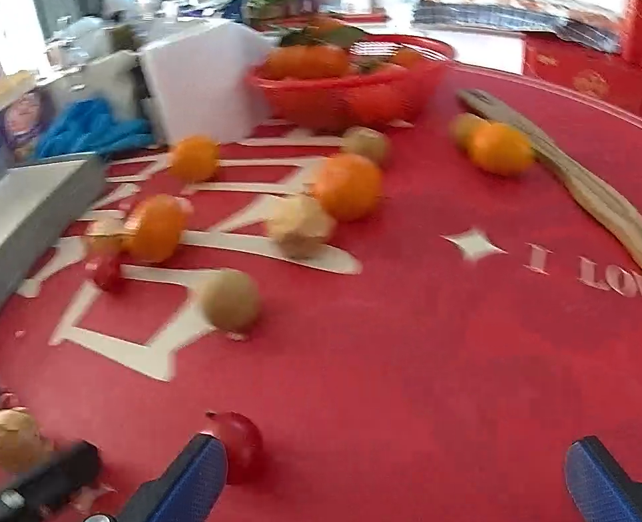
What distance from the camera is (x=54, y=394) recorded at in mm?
167

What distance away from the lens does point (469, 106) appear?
0.31 m

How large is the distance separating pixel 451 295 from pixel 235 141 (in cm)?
23.4

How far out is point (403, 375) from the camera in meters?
0.14

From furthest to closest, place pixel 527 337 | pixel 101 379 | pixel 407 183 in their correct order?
pixel 407 183, pixel 101 379, pixel 527 337

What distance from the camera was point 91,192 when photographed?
0.30 metres

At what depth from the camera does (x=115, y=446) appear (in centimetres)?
14.1

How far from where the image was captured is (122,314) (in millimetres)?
198

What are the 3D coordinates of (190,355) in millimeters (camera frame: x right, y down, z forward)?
(-58, 39, 169)

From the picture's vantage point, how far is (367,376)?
0.480ft

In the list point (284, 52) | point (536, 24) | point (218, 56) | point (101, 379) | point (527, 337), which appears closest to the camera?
point (527, 337)

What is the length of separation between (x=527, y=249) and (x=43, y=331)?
0.27 metres

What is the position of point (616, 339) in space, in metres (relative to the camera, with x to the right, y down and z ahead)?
(0.120, 0.029, 0.134)

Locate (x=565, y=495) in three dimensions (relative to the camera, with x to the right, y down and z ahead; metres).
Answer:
(0.076, 0.073, 0.097)

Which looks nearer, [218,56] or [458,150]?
[458,150]

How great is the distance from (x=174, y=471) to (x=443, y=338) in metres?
0.11

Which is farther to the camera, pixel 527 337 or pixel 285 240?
pixel 285 240

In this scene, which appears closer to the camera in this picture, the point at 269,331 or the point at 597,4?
the point at 269,331

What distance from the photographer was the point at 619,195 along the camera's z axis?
193 millimetres

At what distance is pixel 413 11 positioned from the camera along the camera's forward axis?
4.262 feet

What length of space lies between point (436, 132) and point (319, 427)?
23.3 centimetres

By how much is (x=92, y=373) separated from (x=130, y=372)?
2.5cm

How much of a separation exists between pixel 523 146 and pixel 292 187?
0.14 metres
